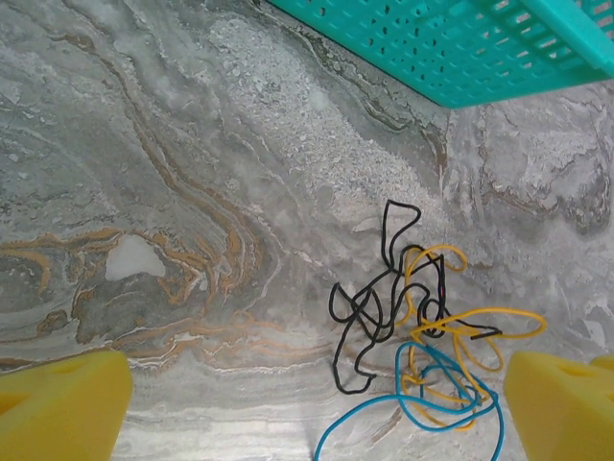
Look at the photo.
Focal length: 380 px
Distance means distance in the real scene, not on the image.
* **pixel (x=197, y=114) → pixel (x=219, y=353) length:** 106 millimetres
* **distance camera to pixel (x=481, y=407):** 230 millimetres
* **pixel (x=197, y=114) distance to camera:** 170 millimetres
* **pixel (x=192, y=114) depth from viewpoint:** 169 millimetres
